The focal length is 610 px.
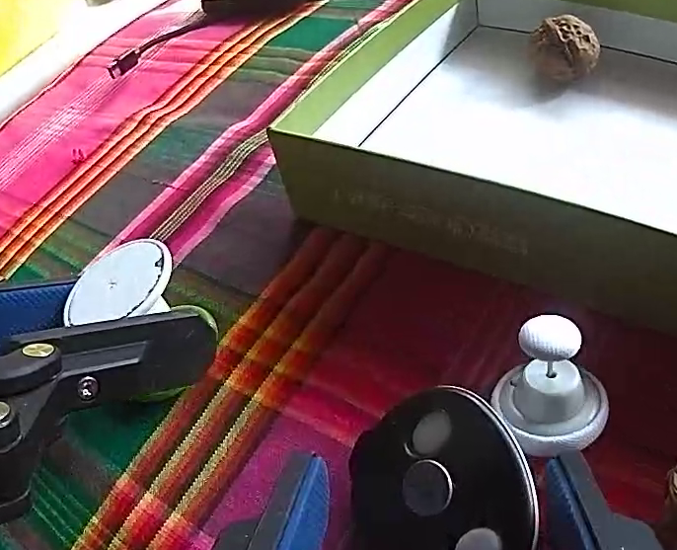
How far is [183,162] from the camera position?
24.1cm

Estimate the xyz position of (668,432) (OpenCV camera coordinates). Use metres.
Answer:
(0.075, 0.036, 0.121)

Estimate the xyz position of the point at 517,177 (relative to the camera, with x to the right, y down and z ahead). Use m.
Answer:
(0.057, -0.032, 0.188)

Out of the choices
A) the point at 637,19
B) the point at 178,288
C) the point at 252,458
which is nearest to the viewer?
the point at 252,458

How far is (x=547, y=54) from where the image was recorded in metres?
0.208

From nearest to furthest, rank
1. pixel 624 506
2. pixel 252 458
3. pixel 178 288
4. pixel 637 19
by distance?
1. pixel 624 506
2. pixel 252 458
3. pixel 178 288
4. pixel 637 19

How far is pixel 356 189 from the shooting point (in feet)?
0.548

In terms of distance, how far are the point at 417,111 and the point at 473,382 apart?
119 mm

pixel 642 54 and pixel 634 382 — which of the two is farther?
pixel 642 54

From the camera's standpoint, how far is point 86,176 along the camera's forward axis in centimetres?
25.6

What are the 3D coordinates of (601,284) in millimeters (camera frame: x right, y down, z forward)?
(64, 2, 139)

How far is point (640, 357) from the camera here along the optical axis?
13.6 centimetres

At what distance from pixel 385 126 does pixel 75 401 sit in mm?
149

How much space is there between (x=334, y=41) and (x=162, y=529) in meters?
0.236

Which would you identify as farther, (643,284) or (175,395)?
(175,395)

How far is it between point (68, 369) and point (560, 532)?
3.95 inches

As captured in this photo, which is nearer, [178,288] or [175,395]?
[175,395]

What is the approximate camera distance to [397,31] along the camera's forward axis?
21.1cm

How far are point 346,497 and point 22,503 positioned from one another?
0.073m

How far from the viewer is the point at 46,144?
29.0 cm

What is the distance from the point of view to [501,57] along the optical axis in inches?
9.43

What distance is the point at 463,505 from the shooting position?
103mm

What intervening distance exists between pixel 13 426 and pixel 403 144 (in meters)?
0.161
